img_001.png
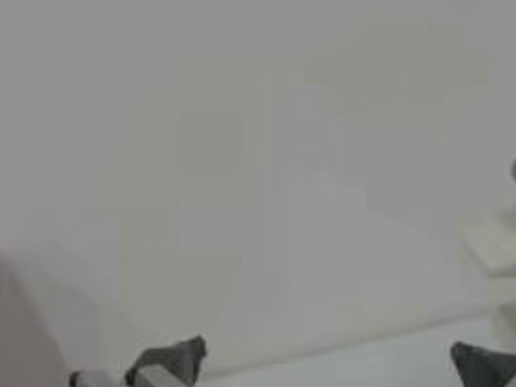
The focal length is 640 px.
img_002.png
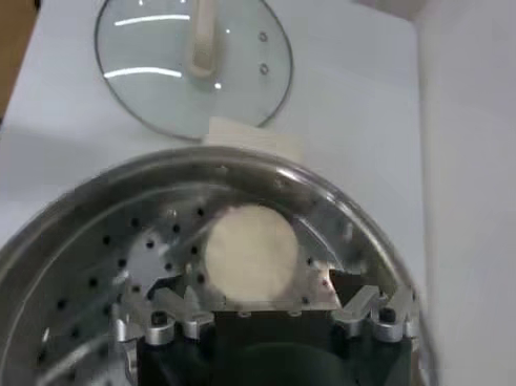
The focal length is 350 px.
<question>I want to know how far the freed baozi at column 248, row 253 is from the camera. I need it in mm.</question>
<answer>~272mm</answer>
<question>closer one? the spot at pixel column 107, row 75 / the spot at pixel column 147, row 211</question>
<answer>the spot at pixel column 147, row 211</answer>
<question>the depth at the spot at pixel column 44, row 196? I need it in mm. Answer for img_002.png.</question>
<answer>~396mm</answer>
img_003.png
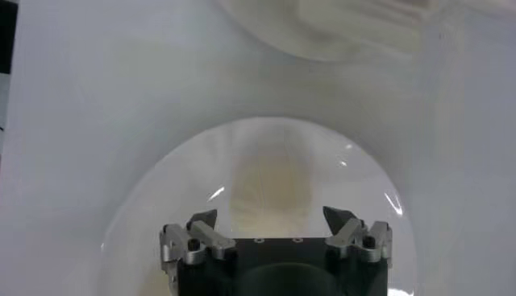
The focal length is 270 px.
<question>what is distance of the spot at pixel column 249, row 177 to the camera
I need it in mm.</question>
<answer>~257mm</answer>
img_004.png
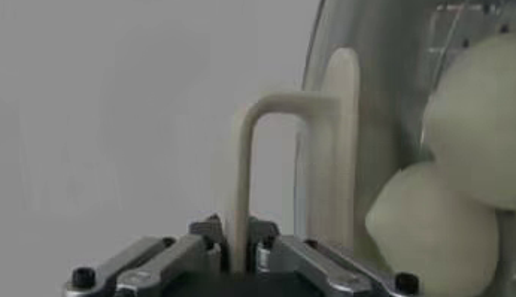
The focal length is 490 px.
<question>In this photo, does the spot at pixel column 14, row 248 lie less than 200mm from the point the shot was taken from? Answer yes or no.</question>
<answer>no</answer>
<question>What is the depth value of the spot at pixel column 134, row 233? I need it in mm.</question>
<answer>~487mm</answer>
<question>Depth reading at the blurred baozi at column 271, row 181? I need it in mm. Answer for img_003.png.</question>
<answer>~263mm</answer>
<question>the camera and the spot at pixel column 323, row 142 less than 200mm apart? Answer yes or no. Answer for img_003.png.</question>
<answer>no</answer>
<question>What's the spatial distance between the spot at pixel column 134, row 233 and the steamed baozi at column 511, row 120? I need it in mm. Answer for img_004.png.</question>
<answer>~379mm</answer>
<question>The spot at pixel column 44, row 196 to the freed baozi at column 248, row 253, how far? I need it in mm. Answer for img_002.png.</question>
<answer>~277mm</answer>
